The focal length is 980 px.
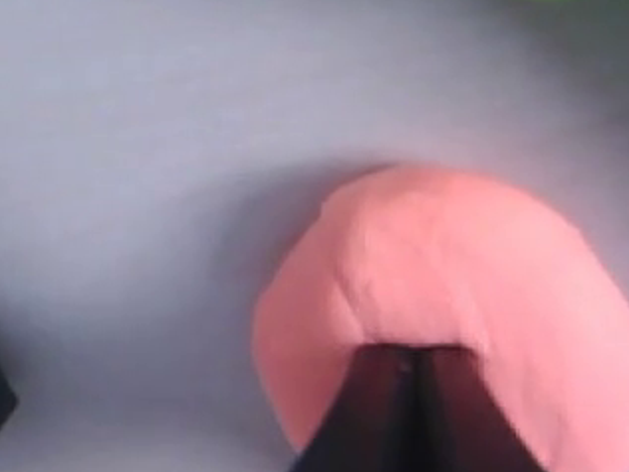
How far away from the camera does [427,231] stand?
0.118m

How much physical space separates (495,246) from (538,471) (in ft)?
0.116

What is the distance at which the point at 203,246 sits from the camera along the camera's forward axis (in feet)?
0.445

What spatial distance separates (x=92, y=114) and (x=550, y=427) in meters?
0.070

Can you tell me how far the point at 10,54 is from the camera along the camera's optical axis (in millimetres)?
127

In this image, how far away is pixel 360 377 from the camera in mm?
107

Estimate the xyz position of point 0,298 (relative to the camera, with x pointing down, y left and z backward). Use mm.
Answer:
(8, 44, -144)

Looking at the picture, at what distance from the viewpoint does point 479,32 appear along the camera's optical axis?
0.117 m

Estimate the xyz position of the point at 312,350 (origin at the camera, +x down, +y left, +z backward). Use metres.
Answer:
(0.014, 0.000, -0.124)

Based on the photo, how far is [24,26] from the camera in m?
0.125

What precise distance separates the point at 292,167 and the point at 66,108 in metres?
0.030

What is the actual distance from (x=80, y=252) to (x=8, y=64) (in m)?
0.027

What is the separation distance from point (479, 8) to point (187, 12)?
3.6 centimetres

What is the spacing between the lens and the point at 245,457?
5.96 inches

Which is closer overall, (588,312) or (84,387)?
(588,312)

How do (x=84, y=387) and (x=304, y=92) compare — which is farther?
(x=84, y=387)

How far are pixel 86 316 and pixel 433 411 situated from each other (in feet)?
0.206

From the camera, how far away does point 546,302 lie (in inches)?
4.65

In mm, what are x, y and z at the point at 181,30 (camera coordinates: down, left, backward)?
(-26, 17, -122)

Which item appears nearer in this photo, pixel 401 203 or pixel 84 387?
pixel 401 203

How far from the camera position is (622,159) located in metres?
0.122
